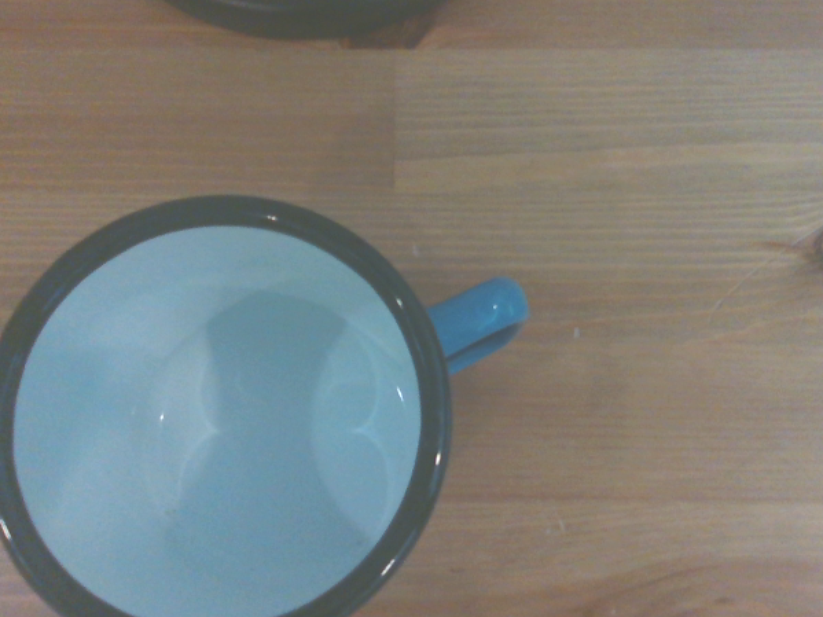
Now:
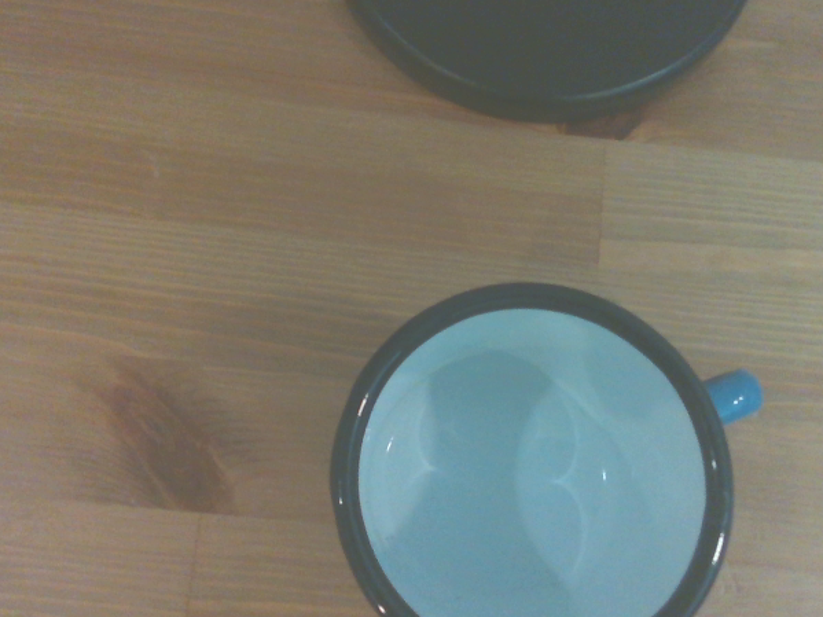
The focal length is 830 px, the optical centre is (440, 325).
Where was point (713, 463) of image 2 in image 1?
[428, 382]
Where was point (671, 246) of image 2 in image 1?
[473, 160]
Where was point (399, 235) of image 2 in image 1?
[170, 179]
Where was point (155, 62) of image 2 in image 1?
out of view
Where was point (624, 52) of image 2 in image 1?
out of view
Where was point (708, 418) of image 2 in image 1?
[418, 330]
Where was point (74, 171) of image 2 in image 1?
out of view
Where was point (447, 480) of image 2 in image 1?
[235, 441]
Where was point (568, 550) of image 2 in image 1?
[371, 503]
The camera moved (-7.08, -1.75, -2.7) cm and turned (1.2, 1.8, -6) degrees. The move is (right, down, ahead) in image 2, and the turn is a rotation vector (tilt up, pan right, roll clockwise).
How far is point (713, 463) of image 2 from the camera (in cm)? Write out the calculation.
In image 1: (428, 382)
Lens distortion: small
Without the rotation = (428, 382) rotated by (-1.2, -1.8, 6) degrees = (395, 397)
Shift in x = 395 - 713 = -318 px
Pixels from centre = 395 - 440 = -45 px
Depth = (focal length * move right - pixels from centre * move ahead) / shift = (830 * (-7.08) - (-45) * (-2.7)) / (-318) = (-5876.4 - 121.5) / (-318) = -5997.9 / (-318) = 18.9 cm
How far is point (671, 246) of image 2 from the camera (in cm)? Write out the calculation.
In image 1: (473, 160)
Lens distortion: small
Without the rotation = (473, 160) rotated by (-1.2, -1.8, 6) degrees = (463, 181)
Shift in x = 463 - 671 = -208 px
Pixels from centre = 463 - 440 = 23 px
Depth = (focal length * move right - pixels from centre * move ahead) / shift = (830 * (-7.08) - 23 * (-2.7)) / (-208) = (-5876.4 - (-62.1)) / (-208) = -5814.3 / (-208) = 28.0 cm
